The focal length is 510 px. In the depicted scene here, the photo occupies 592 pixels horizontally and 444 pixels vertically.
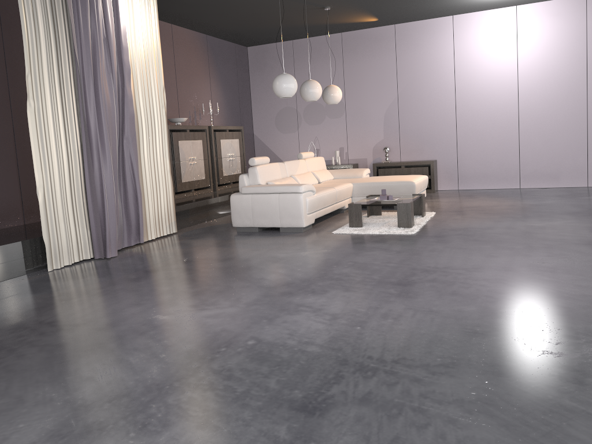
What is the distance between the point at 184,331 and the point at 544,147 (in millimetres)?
7486

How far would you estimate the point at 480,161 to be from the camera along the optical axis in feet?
29.1

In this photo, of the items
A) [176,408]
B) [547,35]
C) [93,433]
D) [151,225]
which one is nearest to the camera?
[93,433]

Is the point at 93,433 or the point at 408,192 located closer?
the point at 93,433

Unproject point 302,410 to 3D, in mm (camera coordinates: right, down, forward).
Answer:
(23, 794, 1900)

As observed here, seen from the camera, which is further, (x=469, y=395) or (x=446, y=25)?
(x=446, y=25)

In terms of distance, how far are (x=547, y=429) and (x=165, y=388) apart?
57.2 inches

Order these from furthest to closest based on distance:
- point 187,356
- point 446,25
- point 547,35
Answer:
point 446,25, point 547,35, point 187,356

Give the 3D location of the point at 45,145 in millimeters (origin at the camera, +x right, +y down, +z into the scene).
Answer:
(-2213, -448, 4523)

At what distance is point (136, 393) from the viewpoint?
2.12 m

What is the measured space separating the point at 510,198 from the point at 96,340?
6425 millimetres

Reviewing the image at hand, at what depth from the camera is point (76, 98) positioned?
4877mm

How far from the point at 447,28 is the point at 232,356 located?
7894 millimetres

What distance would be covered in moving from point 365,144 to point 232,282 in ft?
20.7

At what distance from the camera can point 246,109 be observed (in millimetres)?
10282

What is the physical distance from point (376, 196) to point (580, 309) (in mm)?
3757

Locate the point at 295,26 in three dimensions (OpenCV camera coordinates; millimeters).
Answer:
(-5, -2928, 8799)

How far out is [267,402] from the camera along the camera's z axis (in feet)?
6.50

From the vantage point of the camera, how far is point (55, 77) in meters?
4.65

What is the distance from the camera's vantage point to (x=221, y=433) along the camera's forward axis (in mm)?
1780

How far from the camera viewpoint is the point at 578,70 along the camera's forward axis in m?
8.11

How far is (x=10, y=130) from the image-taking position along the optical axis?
5500mm

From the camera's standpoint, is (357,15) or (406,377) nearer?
(406,377)
